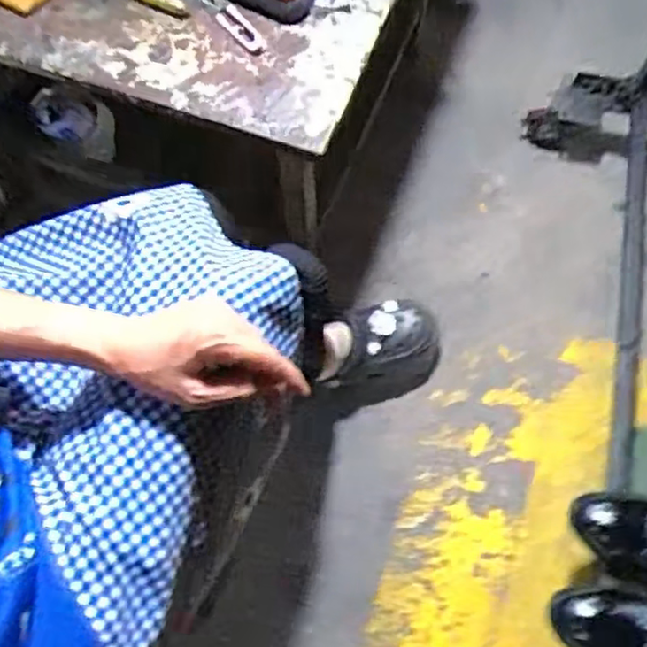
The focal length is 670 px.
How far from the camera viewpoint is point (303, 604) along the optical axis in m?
0.857

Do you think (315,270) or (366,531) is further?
(366,531)

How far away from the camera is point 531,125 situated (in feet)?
3.427

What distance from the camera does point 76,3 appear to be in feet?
2.308

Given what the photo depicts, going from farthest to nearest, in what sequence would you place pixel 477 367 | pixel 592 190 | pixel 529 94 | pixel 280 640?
pixel 529 94, pixel 592 190, pixel 477 367, pixel 280 640

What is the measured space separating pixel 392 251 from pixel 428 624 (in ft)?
1.681

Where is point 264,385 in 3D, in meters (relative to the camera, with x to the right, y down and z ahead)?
(-0.040, 0.042, 0.456)

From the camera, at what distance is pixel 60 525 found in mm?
436

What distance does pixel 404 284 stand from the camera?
1.007m

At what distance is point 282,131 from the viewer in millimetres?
639

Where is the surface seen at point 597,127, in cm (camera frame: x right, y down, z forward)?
(42.8, -30.6, 101.4)

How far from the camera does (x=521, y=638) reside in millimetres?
814

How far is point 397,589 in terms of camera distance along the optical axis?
852 mm

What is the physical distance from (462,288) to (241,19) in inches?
20.05

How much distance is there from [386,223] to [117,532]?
26.70 inches

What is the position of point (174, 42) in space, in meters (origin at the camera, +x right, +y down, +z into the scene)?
(-0.153, -0.290, 0.685)

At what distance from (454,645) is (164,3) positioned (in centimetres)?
81.0

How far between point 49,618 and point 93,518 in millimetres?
60

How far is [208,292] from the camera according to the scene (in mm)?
483

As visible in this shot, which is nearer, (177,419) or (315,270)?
(177,419)

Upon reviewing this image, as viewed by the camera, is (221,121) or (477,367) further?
(477,367)

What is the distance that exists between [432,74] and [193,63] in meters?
0.525

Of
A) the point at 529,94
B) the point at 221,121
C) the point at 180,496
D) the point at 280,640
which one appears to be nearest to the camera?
the point at 180,496
